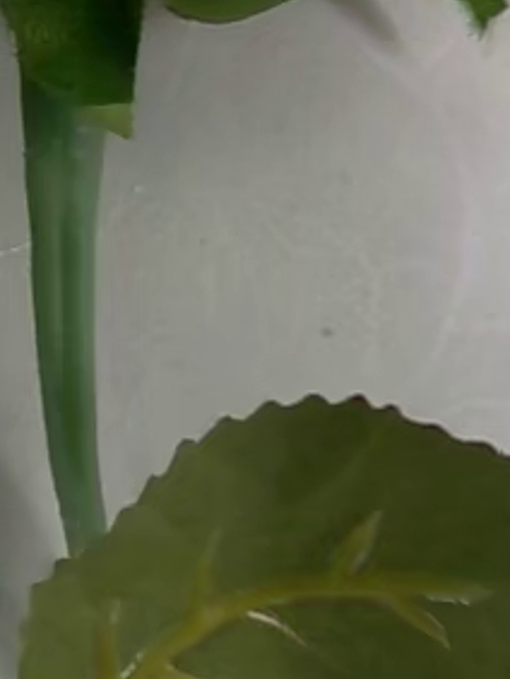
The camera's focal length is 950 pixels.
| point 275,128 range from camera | 10.0 centimeters |
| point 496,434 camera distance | 10.5 centimeters |
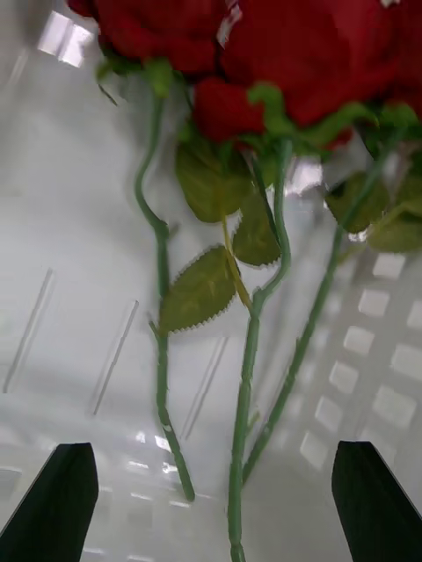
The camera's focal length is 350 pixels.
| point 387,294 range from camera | 20.7 centimeters |
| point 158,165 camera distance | 19.3 centimeters |
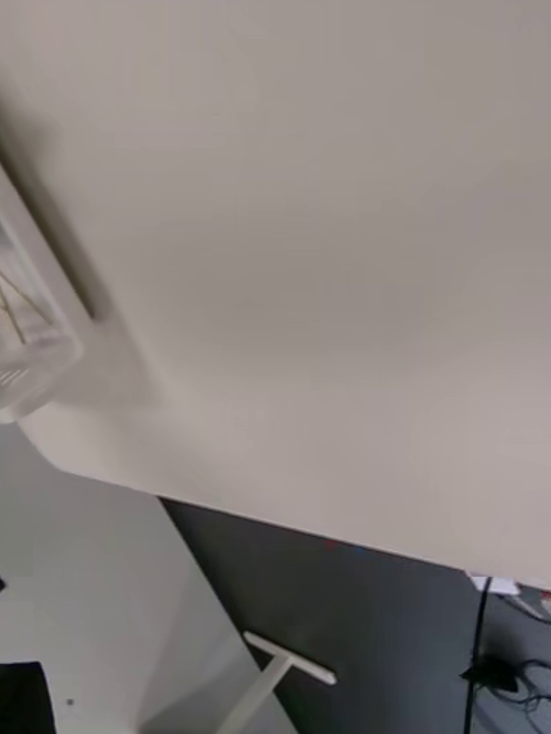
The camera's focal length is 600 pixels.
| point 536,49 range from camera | 22.0 centimeters |
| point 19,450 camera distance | 228.8 centimeters |
